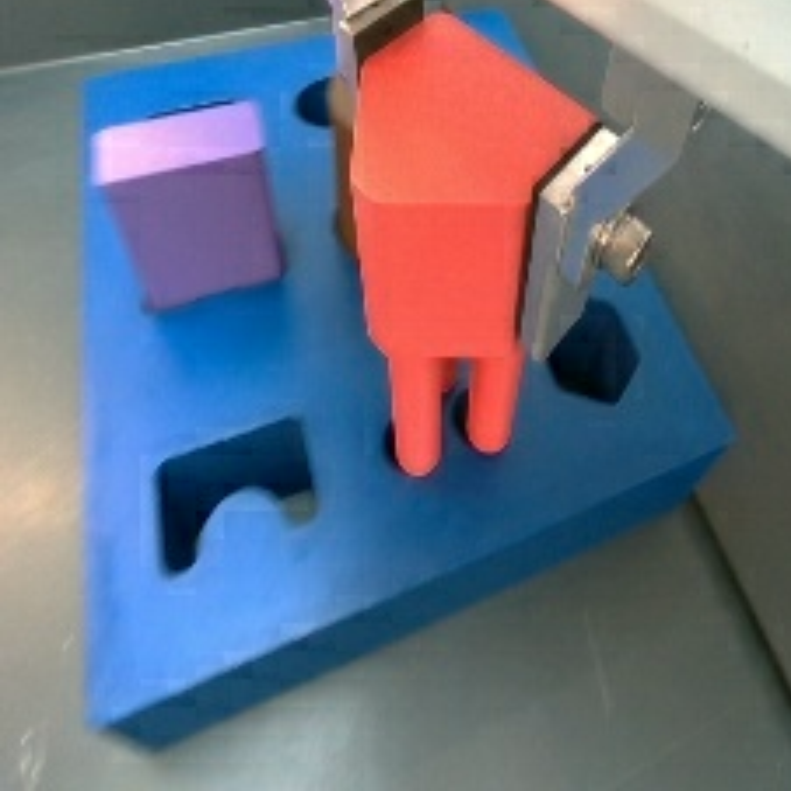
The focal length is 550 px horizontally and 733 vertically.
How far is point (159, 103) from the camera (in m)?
0.27
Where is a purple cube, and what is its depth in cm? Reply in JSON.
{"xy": [187, 194], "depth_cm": 18.5}
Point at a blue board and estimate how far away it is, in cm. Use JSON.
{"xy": [211, 596], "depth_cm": 16.9}
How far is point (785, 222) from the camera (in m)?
0.24
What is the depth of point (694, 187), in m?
0.27
